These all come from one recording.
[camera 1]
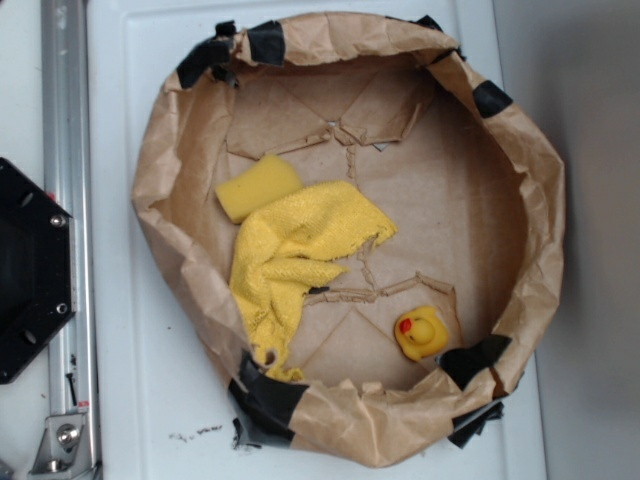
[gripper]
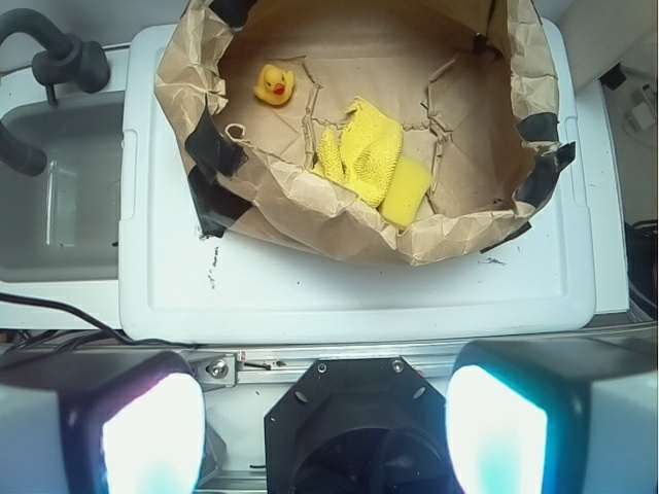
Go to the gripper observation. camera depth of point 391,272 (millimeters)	309
